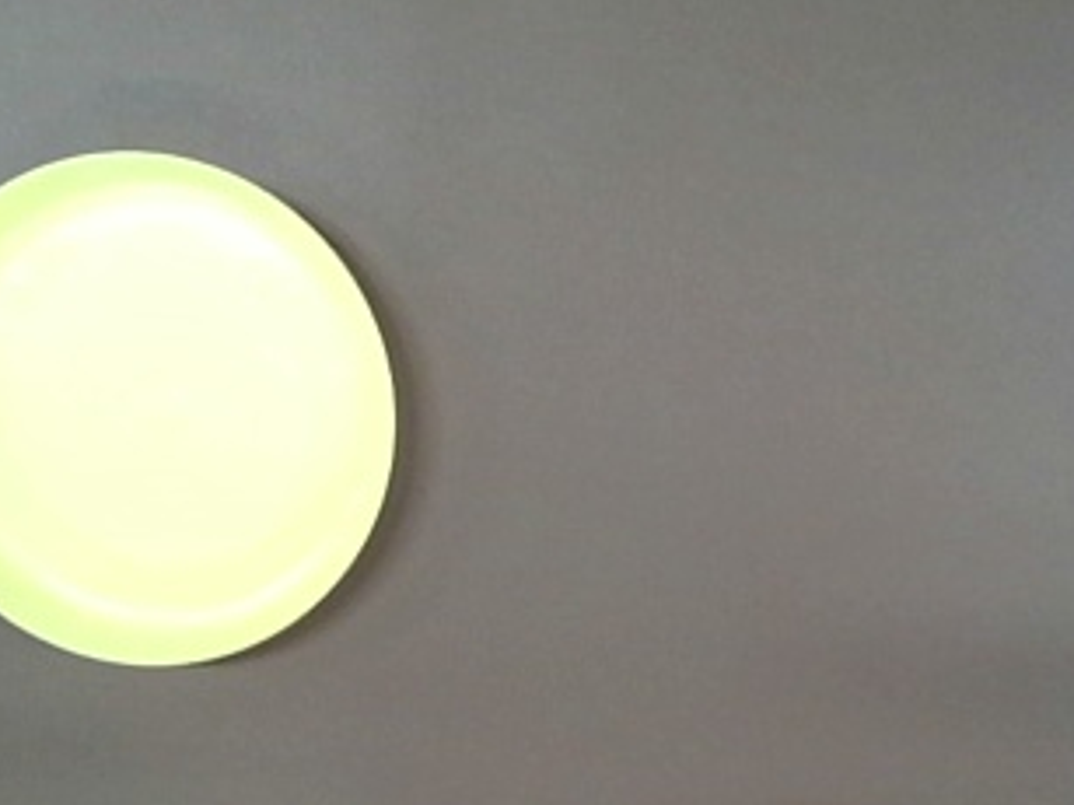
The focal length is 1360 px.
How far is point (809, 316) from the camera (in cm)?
49.7
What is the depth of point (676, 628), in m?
0.518
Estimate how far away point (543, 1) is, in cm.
47.8
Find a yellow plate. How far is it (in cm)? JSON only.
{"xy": [141, 383], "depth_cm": 50.0}
